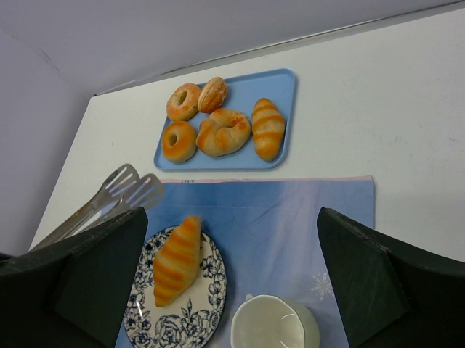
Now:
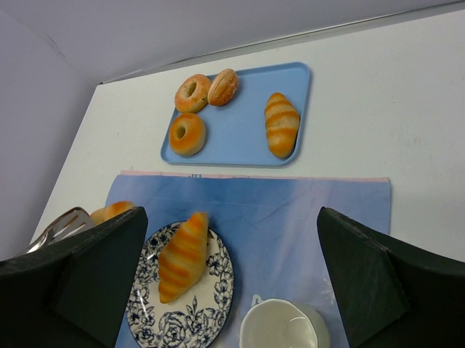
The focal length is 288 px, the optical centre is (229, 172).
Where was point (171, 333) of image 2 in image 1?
[167, 336]
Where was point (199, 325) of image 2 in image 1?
[194, 326]
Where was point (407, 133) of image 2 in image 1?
[389, 132]
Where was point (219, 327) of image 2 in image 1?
[213, 327]
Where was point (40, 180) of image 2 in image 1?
[36, 191]
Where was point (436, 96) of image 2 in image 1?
[414, 96]
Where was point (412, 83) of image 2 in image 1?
[391, 84]
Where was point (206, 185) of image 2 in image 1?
[198, 190]
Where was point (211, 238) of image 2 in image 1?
[204, 241]
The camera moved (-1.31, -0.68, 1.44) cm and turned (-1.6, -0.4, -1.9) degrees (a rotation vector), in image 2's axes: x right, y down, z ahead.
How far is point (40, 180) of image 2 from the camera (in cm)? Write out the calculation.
In image 1: (36, 191)
Lens distortion: small
With the camera's turn undone = (36, 191) rotated by (1.6, 0.4, 1.9) degrees = (39, 177)
Parallax in y = 177 - 180 = -3 px, too small to triangulate
Estimated depth: about 80.3 cm
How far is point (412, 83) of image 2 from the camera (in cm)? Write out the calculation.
In image 1: (391, 84)
Lens distortion: small
With the camera's turn undone = (391, 84) rotated by (1.6, 0.4, 1.9) degrees = (398, 80)
Parallax in x = 398 - 412 = -14 px
Pixels from centre = 398 - 229 = 169 px
Depth = (focal length * move right - pixels from centre * move ahead) / parallax = (288 * (-1.31) - 169 * 1.44) / (-14) = (-377.28 - 243.36) / (-14) = -620.64 / (-14) = 44.3 cm
